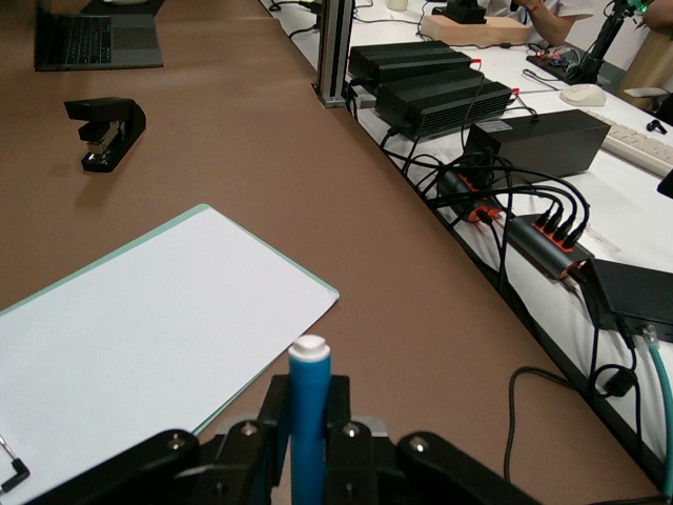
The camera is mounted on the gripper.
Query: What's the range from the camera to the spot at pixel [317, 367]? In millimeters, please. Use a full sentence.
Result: The range from the camera to the spot at pixel [317, 367] is 145 mm.
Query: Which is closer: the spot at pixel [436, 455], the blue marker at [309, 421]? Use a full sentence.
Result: Checking the spot at pixel [436, 455] against the blue marker at [309, 421], the one with less depth is the spot at pixel [436, 455].
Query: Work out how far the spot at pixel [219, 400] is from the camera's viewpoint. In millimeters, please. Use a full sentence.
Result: Measured from the camera, the spot at pixel [219, 400] is 334 mm away.
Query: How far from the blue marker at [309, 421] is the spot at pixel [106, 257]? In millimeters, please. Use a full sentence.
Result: Between the spot at pixel [106, 257] and the blue marker at [309, 421], the distance is 377 mm.
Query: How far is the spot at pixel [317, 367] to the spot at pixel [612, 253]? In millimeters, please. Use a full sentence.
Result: The direct distance between the spot at pixel [317, 367] and the spot at pixel [612, 253] works out to 551 mm.
